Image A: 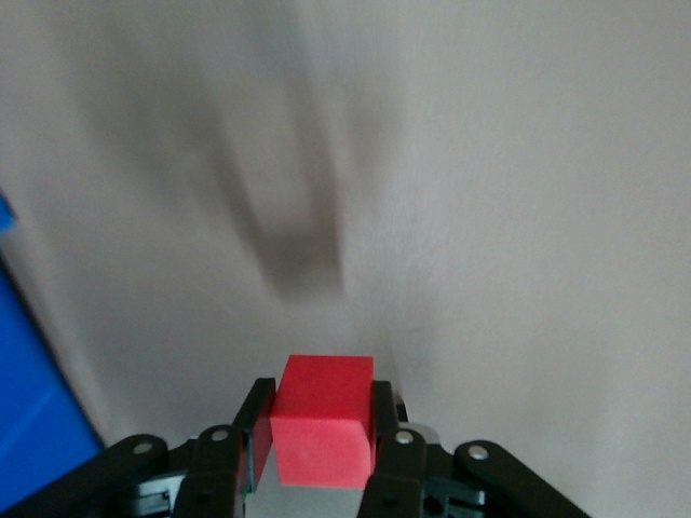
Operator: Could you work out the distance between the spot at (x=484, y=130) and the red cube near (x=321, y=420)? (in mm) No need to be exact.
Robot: 142
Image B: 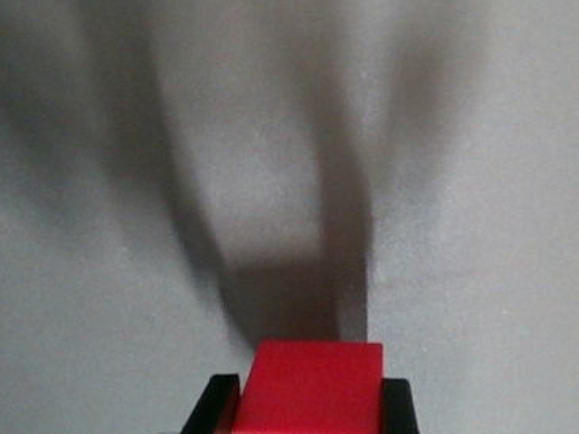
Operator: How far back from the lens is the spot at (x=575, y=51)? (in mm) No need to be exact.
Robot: 143
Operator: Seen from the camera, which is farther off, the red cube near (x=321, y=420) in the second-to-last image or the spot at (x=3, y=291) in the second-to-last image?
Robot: spot at (x=3, y=291) in the second-to-last image
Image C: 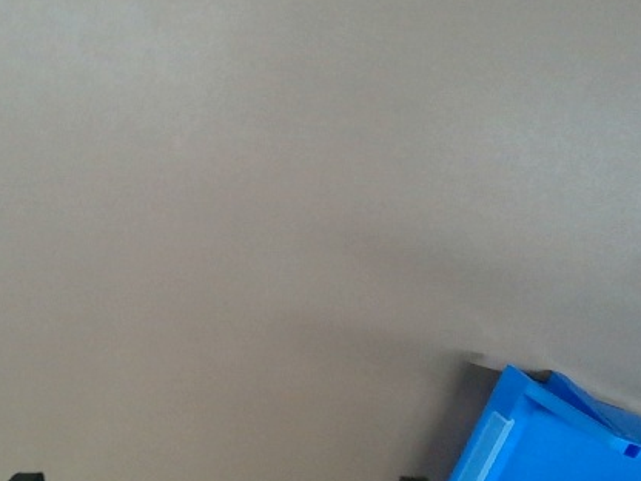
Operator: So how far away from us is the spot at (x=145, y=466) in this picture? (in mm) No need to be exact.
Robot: 641
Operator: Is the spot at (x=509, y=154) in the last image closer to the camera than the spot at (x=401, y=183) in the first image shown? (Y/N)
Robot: N
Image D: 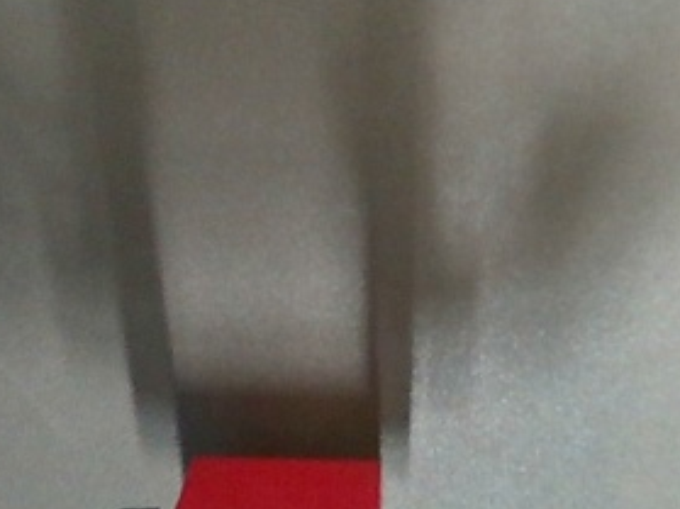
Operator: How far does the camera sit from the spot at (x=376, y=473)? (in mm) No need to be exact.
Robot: 162
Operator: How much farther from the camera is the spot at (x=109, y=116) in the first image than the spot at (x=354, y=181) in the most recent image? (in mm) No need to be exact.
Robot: 27
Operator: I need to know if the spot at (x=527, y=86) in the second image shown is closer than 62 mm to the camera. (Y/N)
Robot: N
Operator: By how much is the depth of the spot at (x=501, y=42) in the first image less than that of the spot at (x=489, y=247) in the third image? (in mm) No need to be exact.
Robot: 460
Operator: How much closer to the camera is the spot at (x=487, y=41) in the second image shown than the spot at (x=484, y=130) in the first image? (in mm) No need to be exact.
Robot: 46
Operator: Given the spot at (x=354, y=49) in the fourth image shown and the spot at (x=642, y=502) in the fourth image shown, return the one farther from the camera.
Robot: spot at (x=642, y=502) in the fourth image shown
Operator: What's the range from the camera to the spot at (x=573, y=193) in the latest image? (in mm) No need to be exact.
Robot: 149
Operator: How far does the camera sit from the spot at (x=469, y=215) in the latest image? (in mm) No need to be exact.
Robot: 152
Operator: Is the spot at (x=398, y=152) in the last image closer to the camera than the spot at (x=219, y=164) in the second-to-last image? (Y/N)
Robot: Y
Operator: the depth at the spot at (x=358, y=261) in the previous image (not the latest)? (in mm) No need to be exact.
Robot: 619
